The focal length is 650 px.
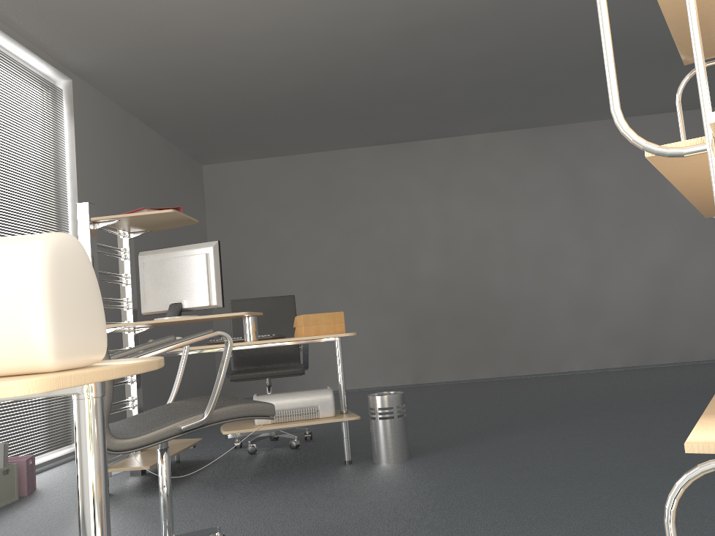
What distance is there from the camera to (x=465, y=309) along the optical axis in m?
7.80

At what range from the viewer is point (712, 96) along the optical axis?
727 cm

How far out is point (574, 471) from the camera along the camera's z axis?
3.01 meters

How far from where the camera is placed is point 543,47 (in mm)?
5531

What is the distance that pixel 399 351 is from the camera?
7841mm

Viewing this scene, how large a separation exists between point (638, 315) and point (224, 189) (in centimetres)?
527

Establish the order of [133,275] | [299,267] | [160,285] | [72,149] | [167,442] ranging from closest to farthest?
[167,442]
[160,285]
[133,275]
[72,149]
[299,267]

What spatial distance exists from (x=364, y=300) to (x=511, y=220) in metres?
2.03

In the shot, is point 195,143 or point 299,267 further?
point 299,267

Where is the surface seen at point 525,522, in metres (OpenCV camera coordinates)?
(0.61, 0.92, 2.35)

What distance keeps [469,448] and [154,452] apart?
185cm

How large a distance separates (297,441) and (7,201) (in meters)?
2.51

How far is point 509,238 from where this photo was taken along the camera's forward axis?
7818 mm

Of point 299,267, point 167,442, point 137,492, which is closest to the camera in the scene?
point 167,442

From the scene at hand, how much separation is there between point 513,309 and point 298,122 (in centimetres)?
333

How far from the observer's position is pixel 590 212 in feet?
25.4

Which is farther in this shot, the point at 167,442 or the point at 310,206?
the point at 310,206

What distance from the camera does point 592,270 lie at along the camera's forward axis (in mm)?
7688

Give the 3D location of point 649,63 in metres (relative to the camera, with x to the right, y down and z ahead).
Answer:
(2.76, -1.93, 6.10)

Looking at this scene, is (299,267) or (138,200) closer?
(138,200)

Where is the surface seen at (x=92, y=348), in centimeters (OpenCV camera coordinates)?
(-32, 10, 79)

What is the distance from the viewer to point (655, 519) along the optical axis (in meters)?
2.25

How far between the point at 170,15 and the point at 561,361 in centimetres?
564
